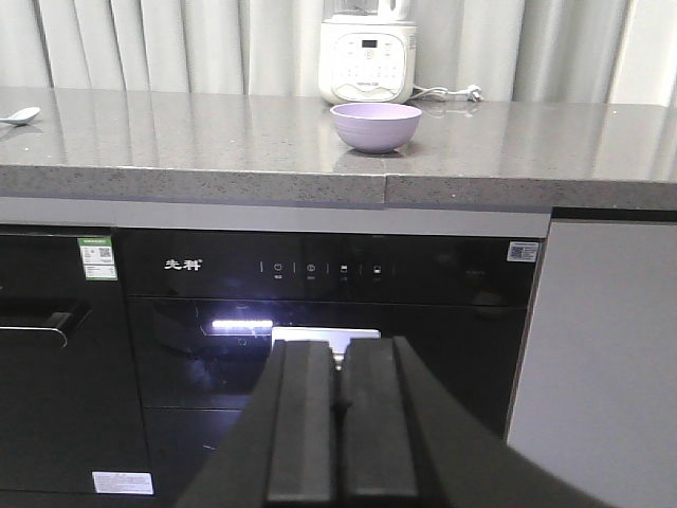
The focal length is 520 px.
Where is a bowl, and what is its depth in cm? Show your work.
Location: (374, 127)
Edges: (335, 128), (416, 128)
Size in pixels = 416 - 335 = 81 px
Actual size ~ 11.6 cm
Distance from the camera = focal length * actual size / size in pixels = 520 * 11.6 / 81 = 74.5 cm
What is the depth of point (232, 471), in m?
0.073
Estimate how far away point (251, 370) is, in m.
0.829
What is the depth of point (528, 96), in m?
1.275
